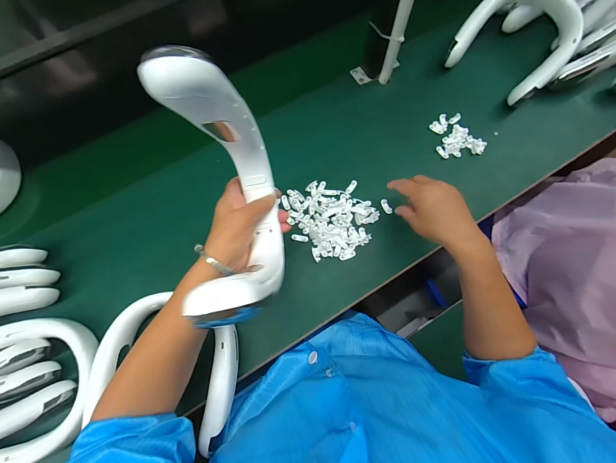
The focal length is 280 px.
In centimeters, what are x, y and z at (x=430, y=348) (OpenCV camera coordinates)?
(32.8, 31.3, 75.2)

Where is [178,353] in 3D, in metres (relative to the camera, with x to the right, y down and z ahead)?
(-0.146, 0.137, 0.315)

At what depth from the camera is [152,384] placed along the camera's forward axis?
0.980ft

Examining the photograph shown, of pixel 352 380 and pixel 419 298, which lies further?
pixel 419 298

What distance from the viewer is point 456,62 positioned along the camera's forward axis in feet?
1.854

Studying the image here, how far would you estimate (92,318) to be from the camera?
1.560ft

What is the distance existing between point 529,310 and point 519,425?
1.968 ft

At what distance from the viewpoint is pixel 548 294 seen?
643 mm

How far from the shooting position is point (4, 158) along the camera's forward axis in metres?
0.514

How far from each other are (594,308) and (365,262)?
19.97 inches

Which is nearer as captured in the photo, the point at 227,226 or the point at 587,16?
the point at 227,226

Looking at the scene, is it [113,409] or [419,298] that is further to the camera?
[419,298]

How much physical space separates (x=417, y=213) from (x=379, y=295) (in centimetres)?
93.2

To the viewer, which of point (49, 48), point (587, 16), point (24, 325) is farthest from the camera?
point (49, 48)

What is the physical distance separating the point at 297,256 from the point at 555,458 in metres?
0.354

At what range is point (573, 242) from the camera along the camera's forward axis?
58.8 cm

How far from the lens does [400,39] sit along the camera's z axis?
19.26 inches

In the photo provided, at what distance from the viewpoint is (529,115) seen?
560mm

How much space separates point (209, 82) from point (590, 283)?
772 mm

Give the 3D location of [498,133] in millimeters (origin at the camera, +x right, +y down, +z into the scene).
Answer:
(367, -188, 538)

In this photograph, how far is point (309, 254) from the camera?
46.7cm

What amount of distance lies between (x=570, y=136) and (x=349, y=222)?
0.468 metres

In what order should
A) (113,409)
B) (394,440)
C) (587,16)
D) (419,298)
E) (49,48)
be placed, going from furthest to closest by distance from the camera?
(419,298) → (49,48) → (587,16) → (113,409) → (394,440)
